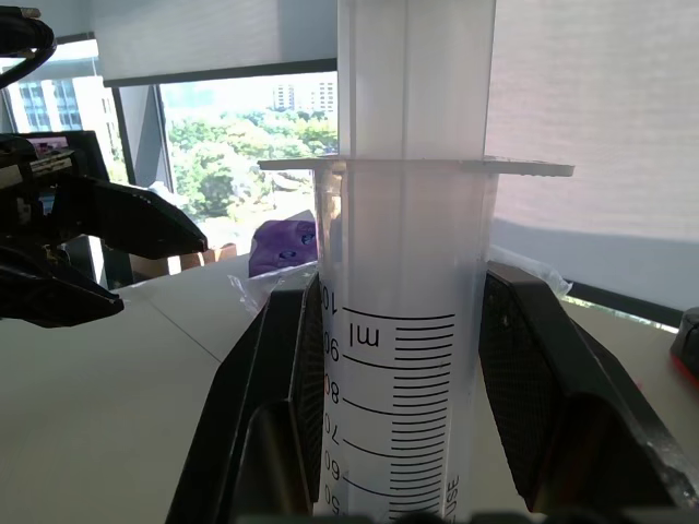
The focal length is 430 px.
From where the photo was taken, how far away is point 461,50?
75 millimetres

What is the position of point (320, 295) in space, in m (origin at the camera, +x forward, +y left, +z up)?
(0.091, 0.005, -0.007)

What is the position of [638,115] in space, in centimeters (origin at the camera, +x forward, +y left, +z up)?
(60.9, -42.2, 21.1)

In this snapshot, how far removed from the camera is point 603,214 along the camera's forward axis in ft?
2.236

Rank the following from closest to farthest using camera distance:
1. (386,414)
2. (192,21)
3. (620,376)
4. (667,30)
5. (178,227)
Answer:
1. (620,376)
2. (386,414)
3. (178,227)
4. (667,30)
5. (192,21)

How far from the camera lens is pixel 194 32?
45.79 inches

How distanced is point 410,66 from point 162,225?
148 mm

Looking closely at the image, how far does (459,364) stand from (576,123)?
718 millimetres

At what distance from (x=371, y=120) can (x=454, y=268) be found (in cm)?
3.1

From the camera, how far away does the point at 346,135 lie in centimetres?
8.2

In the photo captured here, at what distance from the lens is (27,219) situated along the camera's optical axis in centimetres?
18.3

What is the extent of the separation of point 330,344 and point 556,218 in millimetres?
750

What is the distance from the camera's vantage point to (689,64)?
1.818 ft

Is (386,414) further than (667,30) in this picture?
No

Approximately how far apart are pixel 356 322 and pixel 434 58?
0.163 ft

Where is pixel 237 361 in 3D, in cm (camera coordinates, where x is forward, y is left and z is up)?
(6.7, 1.7, -1.6)

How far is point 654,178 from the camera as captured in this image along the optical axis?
0.615 m

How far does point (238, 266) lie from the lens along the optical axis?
719 millimetres

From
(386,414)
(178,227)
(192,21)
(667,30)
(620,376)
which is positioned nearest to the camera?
(620,376)

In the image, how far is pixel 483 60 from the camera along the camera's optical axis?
78mm

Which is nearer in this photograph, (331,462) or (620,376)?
(620,376)

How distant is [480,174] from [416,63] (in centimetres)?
2.2
